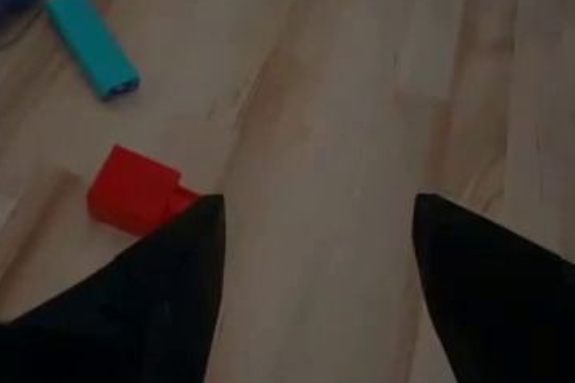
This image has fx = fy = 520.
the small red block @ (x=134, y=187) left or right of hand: Left.
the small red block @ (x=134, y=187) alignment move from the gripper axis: 3.3 in left / 2.4 in down.
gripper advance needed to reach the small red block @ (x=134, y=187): 5.5 in.
